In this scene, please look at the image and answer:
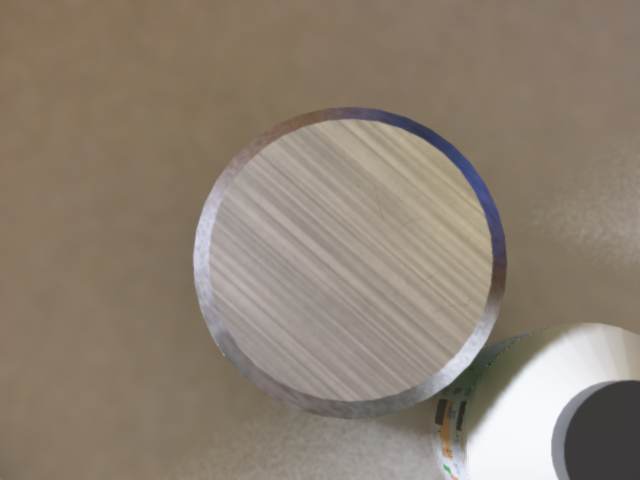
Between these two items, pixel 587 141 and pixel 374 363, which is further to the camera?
pixel 587 141

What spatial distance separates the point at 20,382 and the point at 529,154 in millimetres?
185

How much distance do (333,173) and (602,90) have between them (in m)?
0.15

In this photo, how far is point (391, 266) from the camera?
25.6 centimetres

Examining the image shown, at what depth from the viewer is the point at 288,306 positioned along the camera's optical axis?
0.25 metres

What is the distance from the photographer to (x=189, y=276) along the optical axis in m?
0.37

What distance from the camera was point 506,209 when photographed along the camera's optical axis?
0.37m

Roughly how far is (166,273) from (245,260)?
115 millimetres

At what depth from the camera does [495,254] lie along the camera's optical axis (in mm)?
257

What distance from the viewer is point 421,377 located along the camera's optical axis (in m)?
0.25

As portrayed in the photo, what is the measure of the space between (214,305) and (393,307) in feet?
0.14

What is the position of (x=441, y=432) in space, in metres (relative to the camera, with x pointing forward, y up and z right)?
(0.325, -0.057, 0.036)

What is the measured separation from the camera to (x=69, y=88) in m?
0.37

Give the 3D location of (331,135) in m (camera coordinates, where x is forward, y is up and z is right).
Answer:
(0.260, 0.025, 0.003)

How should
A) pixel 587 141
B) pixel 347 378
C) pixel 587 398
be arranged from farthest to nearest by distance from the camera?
pixel 587 141 → pixel 347 378 → pixel 587 398

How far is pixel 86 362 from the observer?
362 mm

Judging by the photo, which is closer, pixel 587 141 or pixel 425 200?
pixel 425 200

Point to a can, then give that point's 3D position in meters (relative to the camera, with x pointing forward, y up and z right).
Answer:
(350,262), at (0.256, -0.005, 0.007)
